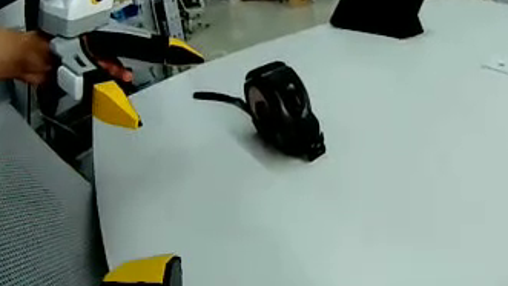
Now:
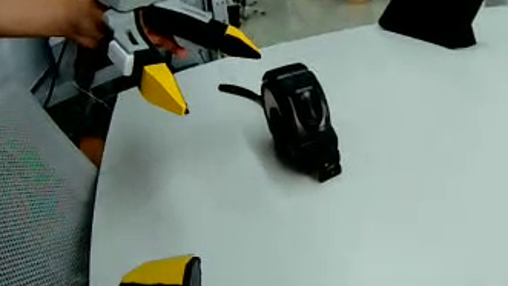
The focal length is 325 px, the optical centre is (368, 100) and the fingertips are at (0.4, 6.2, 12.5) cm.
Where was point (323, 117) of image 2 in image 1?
[305, 105]
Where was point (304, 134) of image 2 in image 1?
[290, 120]
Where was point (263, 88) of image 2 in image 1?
[247, 86]
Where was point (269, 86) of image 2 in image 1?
[254, 84]
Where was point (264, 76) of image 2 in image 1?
[247, 75]
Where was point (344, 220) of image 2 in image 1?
[329, 207]
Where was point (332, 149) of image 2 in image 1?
[315, 132]
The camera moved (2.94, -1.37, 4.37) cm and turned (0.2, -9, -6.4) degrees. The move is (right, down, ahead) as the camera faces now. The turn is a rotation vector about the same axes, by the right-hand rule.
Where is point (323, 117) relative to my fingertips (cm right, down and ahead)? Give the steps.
Match in image 1: (305, 105)
Lens distortion: small
Without the rotation = (305, 105) rotated by (-0.2, 9, 6.4) degrees = (356, 102)
Shift in x = 356 − 323 = 33 px
Pixels from centre = 356 − 368 = -12 px
Depth = (focal length × move right − pixels from centre × move ahead) / shift = (325 × 2.94 − (-12) × 4.37) / 33 = (955.5 − (-52.44)) / 33 = 1007.94 / 33 = 30.5 cm
Right of the camera = (x − centre x) × depth / focal length = (323 − 368) × 30.5 / 325 = -4.2 cm
Down from the camera = (y − centre y) × depth / focal length = (117 − 100) × 30.5 / 325 = 1.6 cm
From the fingertips = (right, down, depth) − fingertips = (-4.2, 1.6, 30.5) − (0.4, 6.2, 12.5) = (-4.6, -4.6, 18.0) cm
Between the fingers? no
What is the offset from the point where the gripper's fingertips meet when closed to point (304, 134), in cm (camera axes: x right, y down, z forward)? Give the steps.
Match in image 1: (290, 120)
Lens distortion: small
Without the rotation = (290, 120) rotated by (-0.2, 9, 6.4) degrees = (341, 115)
Shift in x = 341 − 304 = 37 px
Pixels from centre = 341 − 368 = -27 px
Depth = (focal length × move right − pixels from centre × move ahead) / shift = (325 × 2.94 − (-27) × 4.37) / 37 = (955.5 − (-117.99)) / 37 = 1073.49 / 37 = 29.0 cm
Right of the camera = (x − centre x) × depth / focal length = (304 − 368) × 29.0 / 325 = -5.7 cm
Down from the camera = (y − centre y) × depth / focal length = (134 − 100) × 29.0 / 325 = 3.0 cm
From the fingertips = (right, down, depth) − fingertips = (-5.7, 3.0, 29.0) − (0.4, 6.2, 12.5) = (-6.1, -3.2, 16.5) cm
Between the fingers? no
